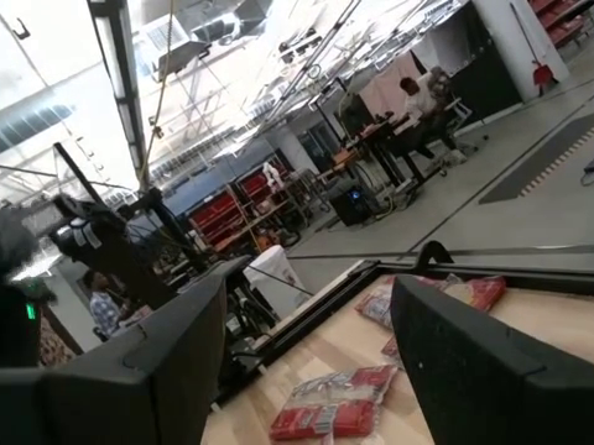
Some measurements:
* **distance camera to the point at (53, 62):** 3.33 m
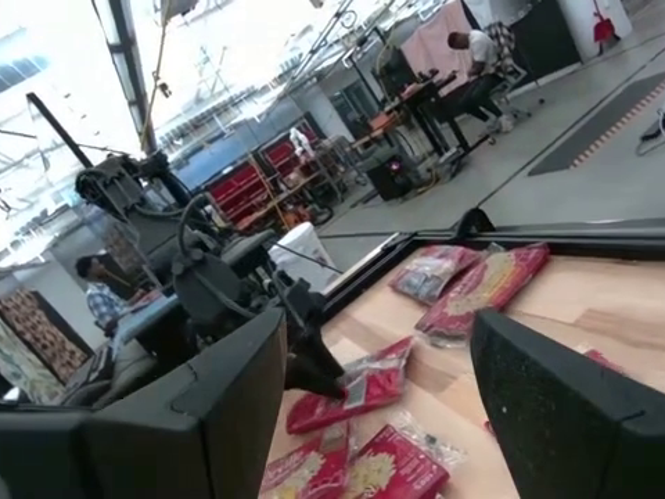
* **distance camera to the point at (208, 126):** 5.15 m
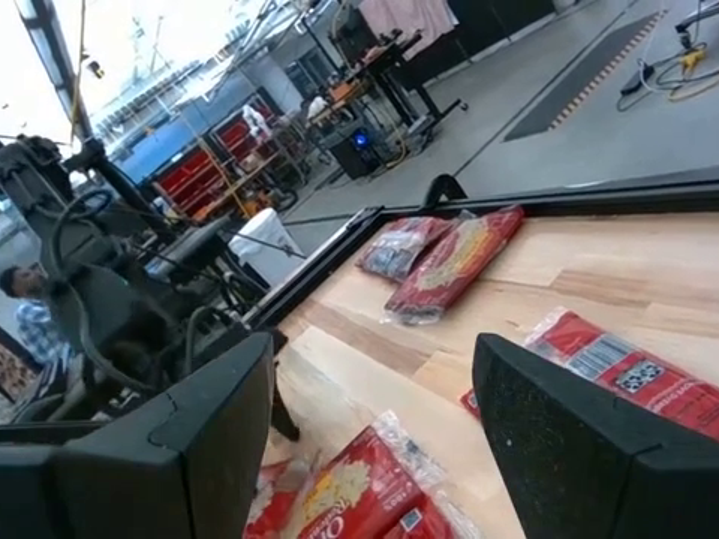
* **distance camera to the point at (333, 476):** 0.35 m
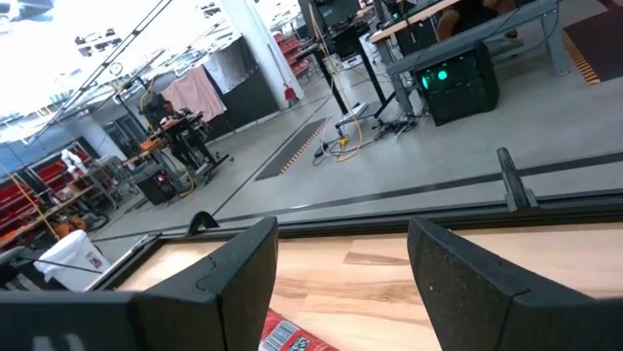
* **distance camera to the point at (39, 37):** 4.15 m
